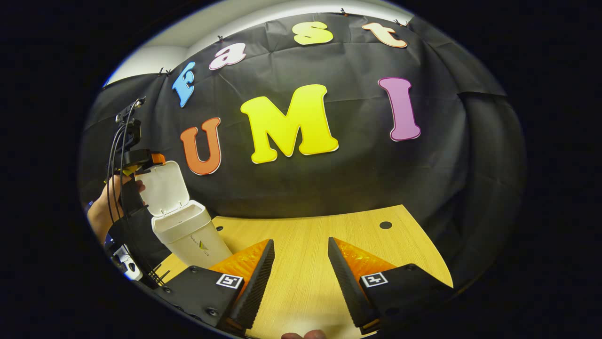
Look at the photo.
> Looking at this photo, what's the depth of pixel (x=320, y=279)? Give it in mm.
352mm
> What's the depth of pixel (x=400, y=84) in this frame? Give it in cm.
41cm
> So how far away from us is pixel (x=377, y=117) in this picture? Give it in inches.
19in
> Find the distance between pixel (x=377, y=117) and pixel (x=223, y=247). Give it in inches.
30in
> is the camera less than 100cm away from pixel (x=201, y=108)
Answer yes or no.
yes
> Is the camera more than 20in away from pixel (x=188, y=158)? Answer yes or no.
yes
